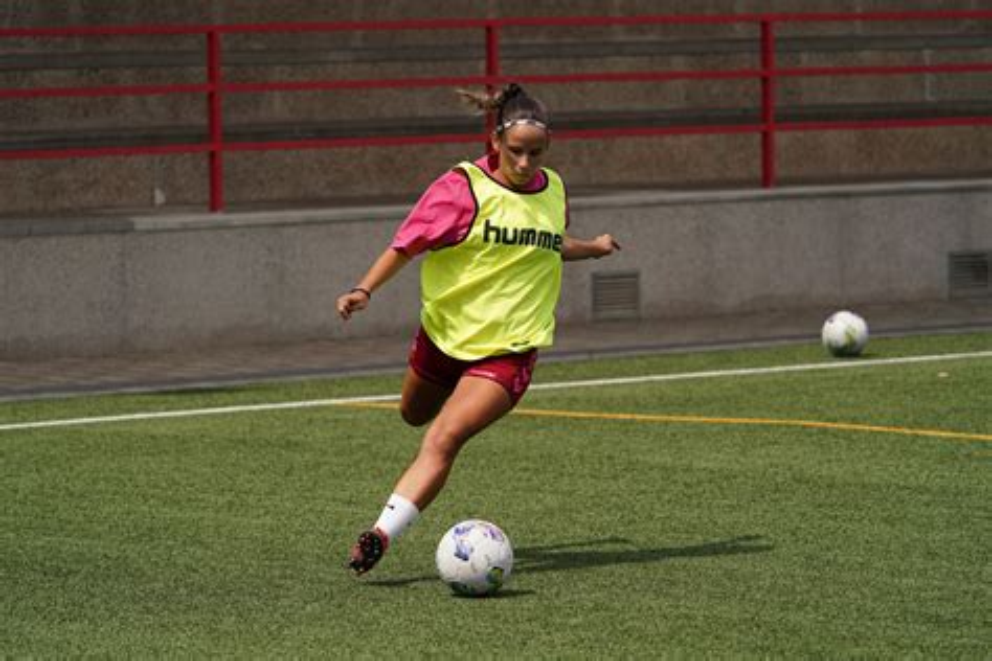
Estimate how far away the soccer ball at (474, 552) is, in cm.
947.7
